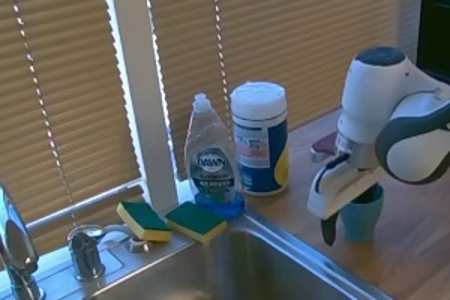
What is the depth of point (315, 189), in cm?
91.7
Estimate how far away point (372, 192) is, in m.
1.05
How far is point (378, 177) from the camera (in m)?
1.01
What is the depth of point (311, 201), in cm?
93.1
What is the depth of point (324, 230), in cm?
101.4
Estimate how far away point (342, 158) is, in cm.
91.4
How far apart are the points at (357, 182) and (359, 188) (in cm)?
1.9
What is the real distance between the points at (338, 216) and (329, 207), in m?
0.07
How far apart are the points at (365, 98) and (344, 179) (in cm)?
13.6
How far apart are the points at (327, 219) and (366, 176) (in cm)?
9.6
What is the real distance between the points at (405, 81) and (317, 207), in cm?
23.6
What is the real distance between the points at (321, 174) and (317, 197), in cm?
4.5
